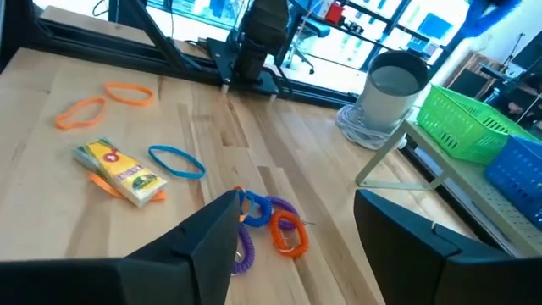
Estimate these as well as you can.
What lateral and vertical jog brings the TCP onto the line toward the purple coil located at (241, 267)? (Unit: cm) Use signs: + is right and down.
[-4.6, 14.7]

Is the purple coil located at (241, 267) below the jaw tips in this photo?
yes

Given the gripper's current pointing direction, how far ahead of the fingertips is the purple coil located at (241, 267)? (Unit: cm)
11.8

